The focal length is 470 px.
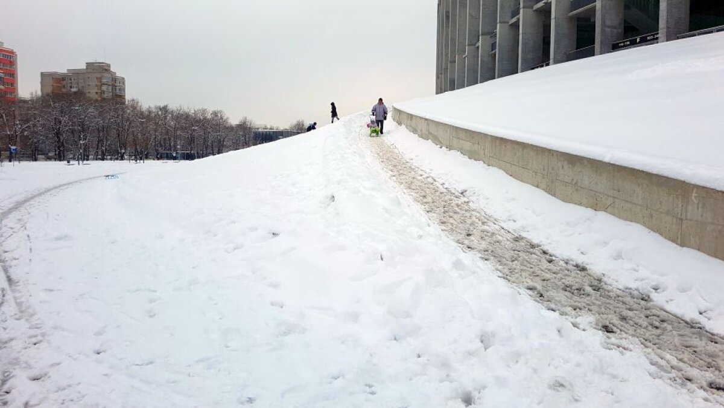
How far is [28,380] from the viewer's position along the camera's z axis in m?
4.12

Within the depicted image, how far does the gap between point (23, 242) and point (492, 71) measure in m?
40.5

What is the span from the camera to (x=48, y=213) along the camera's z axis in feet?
40.8

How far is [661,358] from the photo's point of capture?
13.4 feet

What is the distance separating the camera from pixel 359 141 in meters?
20.4

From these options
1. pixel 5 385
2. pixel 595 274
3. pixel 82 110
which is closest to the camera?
pixel 5 385

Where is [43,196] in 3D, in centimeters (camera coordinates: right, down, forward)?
(-1059, -26, 1562)

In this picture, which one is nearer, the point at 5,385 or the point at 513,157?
the point at 5,385

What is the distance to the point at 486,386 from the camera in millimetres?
3848

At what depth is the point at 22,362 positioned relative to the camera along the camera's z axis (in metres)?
4.43

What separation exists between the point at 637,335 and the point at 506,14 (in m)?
36.7

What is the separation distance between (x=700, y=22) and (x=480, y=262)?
1187 inches

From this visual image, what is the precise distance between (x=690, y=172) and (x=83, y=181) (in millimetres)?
22704

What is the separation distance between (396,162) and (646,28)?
23.2m

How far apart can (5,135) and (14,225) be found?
79.3 m

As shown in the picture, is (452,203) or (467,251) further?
(452,203)

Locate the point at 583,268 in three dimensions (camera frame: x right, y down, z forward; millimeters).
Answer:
(2953, 854, 6277)

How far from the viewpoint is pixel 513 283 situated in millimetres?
5746

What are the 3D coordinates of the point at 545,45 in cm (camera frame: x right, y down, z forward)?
(1609, -1389, 4131)

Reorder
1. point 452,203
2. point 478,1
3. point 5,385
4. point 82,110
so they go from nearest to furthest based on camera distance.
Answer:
point 5,385 < point 452,203 < point 478,1 < point 82,110

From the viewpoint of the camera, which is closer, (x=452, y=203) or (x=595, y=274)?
(x=595, y=274)

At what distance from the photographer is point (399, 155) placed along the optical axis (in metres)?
16.7

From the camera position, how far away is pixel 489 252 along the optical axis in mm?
6934
